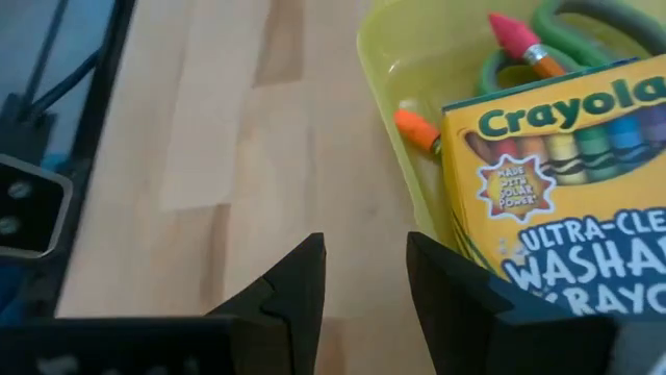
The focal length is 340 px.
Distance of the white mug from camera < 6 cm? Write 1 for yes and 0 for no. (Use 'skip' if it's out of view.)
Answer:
skip
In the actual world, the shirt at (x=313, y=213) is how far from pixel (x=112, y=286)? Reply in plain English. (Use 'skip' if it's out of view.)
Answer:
skip
